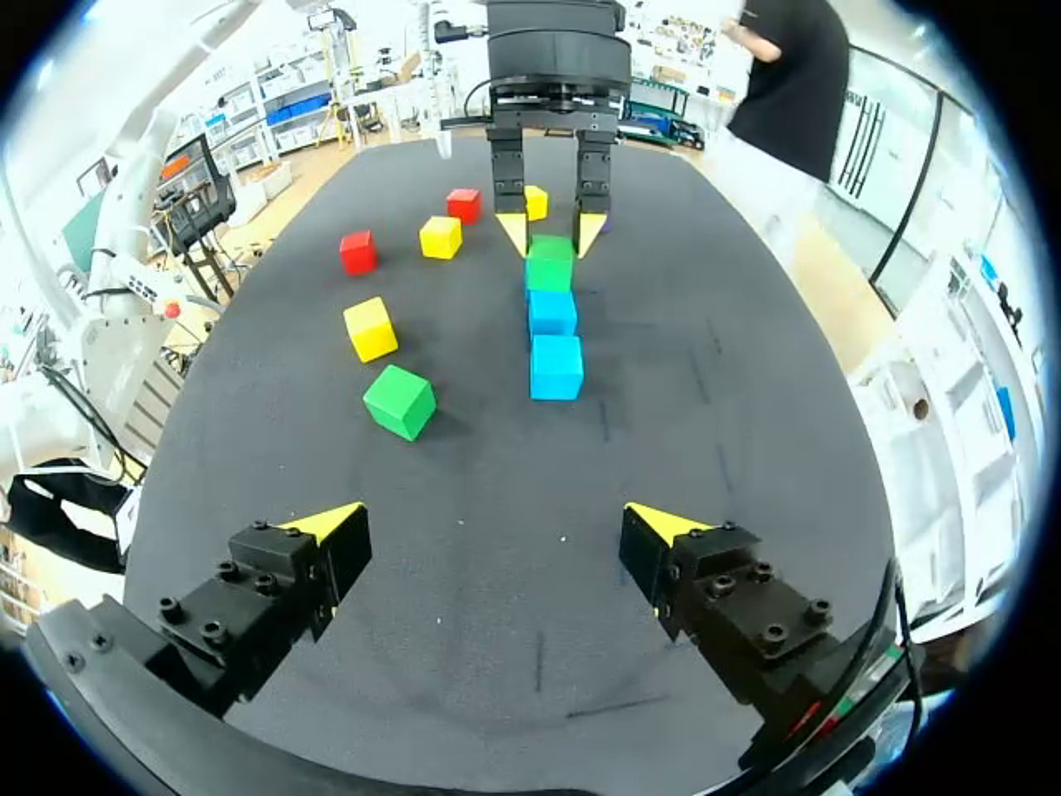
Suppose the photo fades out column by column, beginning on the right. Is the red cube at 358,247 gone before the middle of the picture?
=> no
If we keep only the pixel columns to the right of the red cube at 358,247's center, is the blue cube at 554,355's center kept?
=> yes
